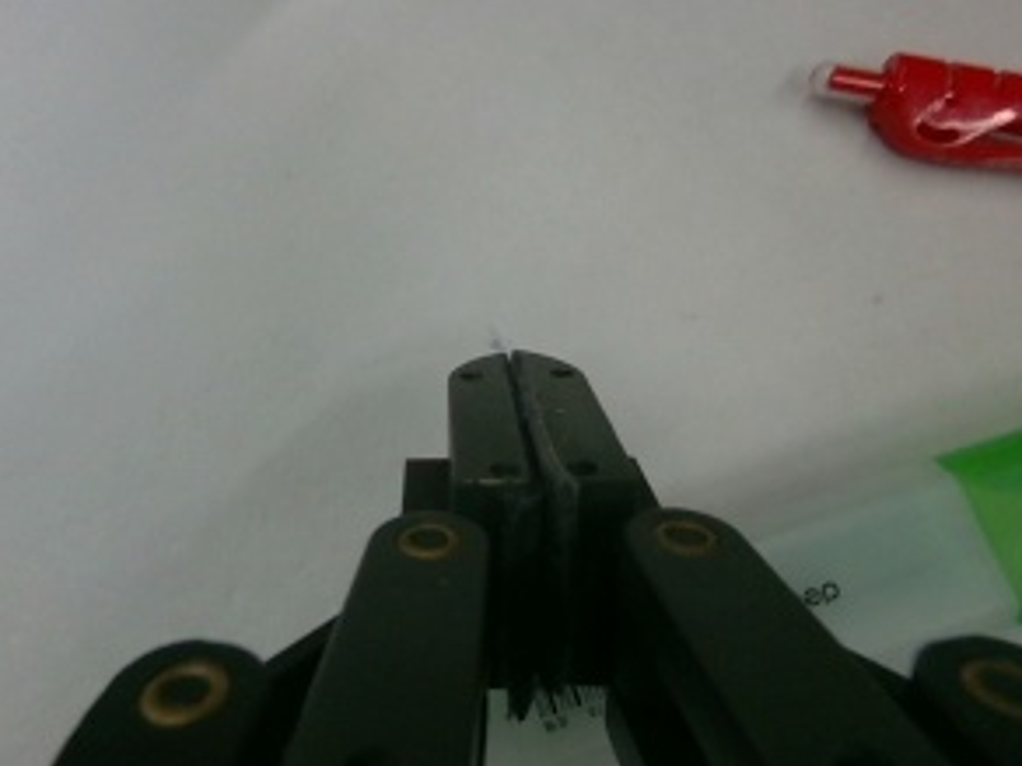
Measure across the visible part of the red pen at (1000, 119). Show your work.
Actual span ≈ 1.6 cm
Edge pixels: (993, 167), (1009, 71)
Span in the image = √((1009 − 993)² + (167 − 71)²) = 97 px
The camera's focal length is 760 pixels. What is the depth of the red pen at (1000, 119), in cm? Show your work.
Depth = focal length × actual span / span in the image = 760 × 1.6 / 97 = 12.5 cm
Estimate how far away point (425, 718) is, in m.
0.050
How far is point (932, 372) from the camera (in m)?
0.124
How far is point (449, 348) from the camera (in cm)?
12.9
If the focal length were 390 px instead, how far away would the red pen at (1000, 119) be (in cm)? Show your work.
Depth = focal length × actual span / span in the image = 390 × 1.6 / 97 = 6.4 cm
